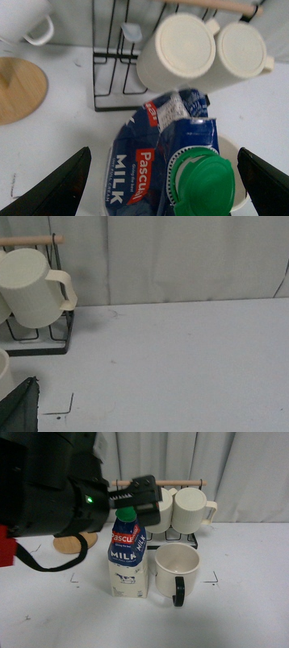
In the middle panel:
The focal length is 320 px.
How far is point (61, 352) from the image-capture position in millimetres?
526

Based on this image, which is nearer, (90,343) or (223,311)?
(90,343)

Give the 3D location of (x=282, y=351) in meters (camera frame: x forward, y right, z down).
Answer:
(0.539, 0.227, 0.044)

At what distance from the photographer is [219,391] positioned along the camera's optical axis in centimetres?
46.1

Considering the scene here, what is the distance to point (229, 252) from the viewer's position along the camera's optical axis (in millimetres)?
592

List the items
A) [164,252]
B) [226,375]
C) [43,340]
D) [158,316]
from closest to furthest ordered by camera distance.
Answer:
[226,375], [43,340], [164,252], [158,316]

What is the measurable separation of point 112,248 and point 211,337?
0.234 m

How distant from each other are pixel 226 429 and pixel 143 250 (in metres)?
0.328

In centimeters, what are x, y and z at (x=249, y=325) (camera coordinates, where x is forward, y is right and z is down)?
(60.1, 19.3, 0.2)

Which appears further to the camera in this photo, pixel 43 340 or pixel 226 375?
pixel 43 340

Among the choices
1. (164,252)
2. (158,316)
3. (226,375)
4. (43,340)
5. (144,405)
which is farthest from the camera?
(158,316)

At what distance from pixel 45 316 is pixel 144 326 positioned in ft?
0.629

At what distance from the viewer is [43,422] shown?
0.411 m

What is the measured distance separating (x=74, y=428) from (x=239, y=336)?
0.324 metres

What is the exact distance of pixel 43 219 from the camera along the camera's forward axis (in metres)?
0.513

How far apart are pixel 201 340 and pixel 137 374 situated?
138 mm

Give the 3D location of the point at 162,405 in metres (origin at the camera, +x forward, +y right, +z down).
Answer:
(0.438, 0.024, 0.108)

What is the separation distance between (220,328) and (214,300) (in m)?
0.100

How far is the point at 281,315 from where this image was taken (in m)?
0.628

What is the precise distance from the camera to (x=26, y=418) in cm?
9.0

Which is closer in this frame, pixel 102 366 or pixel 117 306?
pixel 102 366

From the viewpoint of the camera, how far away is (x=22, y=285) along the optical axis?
1.353ft

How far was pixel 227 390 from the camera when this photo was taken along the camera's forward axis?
1.515 ft
